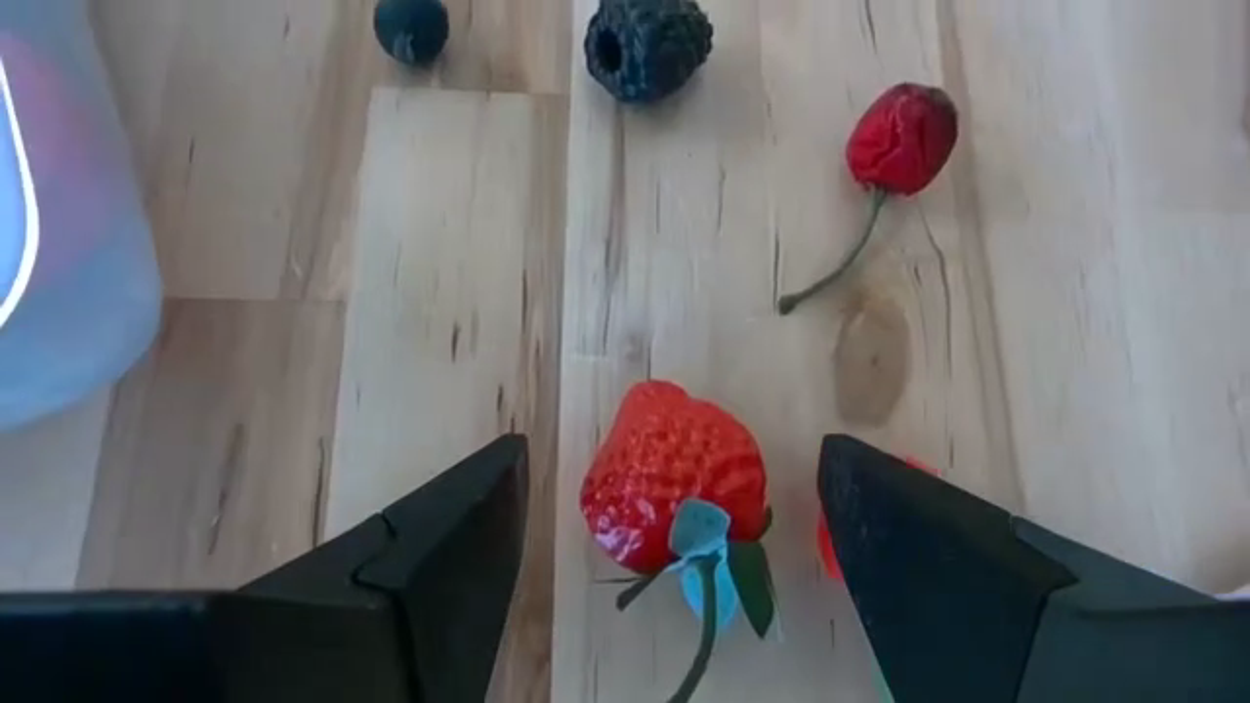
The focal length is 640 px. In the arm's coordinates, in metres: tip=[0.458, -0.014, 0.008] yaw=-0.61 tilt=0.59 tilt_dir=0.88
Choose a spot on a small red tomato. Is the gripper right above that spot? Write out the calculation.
Small red tomato: at (901, 145)
Going straight down, the gripper lands at: (688, 467)
Gap right in the image ~ 0.044 m
Gap up in the image ~ 0.064 m
Image right, in the arm's axes = (cos(yaw), sin(yaw)) = (cos(-0.61), sin(-0.61)) = (0.820, -0.573)
Image up, in the arm's axes = (-sin(yaw), cos(yaw)) = (0.573, 0.820)
Move = gap right * image right + gap up * image up = 0.044 * (0.820, -0.573) + 0.064 * (0.573, 0.820) = (0.073, 0.027) m
Goal = tip + move = (0.458, -0.014) + (0.073, 0.027) = (0.531, 0.013) m
Distance to move = sqrt(0.073**2 + 0.027**2) = 0.078 m
Lined up (within 0.02 m)? 0.078 >= 0.02, so no
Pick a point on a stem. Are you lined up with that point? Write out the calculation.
Stem: at (788, 301)
Going straight down, the gripper lands at: (688, 467)
Gap right in the image ~ 0.024 m
Gap up in the image ~ 0.037 m
Image right, in the arm's axes = (cos(yaw), sin(yaw)) = (cos(-0.61), sin(-0.61)) = (0.820, -0.573)
Image up, in the arm's axes = (-sin(yaw), cos(yaw)) = (0.573, 0.820)
Move = gap right * image right + gap up * image up = 0.024 * (0.820, -0.573) + 0.037 * (0.573, 0.820) = (0.041, 0.017) m
Goal = tip + move = (0.458, -0.014) + (0.041, 0.017) = (0.499, 0.003) m
Distance to move = sqrt(0.041**2 + 0.017**2) = 0.044 m
Lined up (within 0.02 m)? 0.044 >= 0.02, so no
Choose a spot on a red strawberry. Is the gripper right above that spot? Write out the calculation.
Red strawberry: at (678, 452)
Going straight down, the gripper lands at: (688, 467)
Gap right in the image ~ -0.003 m
Gap up in the image ~ 0.002 m
Image right, in the arm's axes = (cos(yaw), sin(yaw)) = (cos(-0.61), sin(-0.61)) = (0.820, -0.573)
Image up, in the arm's axes = (-sin(yaw), cos(yaw)) = (0.573, 0.820)
Move = gap right * image right + gap up * image up = -0.003 * (0.820, -0.573) + 0.002 * (0.573, 0.820) = (-0.001, 0.003) m
Goal = tip + move = (0.458, -0.014) + (-0.001, 0.003) = (0.457, -0.011) m
Distance to move = sqrt((-0.001)**2 + 0.003**2) = 0.003 m
Lined up (within 0.02 m)? 0.003 < 0.02, so yes
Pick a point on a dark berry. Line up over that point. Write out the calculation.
Dark berry: at (649, 36)
Going straight down, the gripper lands at: (688, 467)
Gap right in the image ~ -0.007 m
Gap up in the image ~ 0.083 m
Image right, in the arm's axes = (cos(yaw), sin(yaw)) = (cos(-0.61), sin(-0.61)) = (0.820, -0.573)
Image up, in the arm's axes = (-sin(yaw), cos(yaw)) = (0.573, 0.820)
Move = gap right * image right + gap up * image up = -0.007 * (0.820, -0.573) + 0.083 * (0.573, 0.820) = (0.042, 0.072) m
Goal = tip + move = (0.458, -0.014) + (0.042, 0.072) = (0.500, 0.058) m
Distance to move = sqrt(0.042**2 + 0.072**2) = 0.083 m
Lined up already (within 0.02 m)? 0.083 >= 0.02, so no
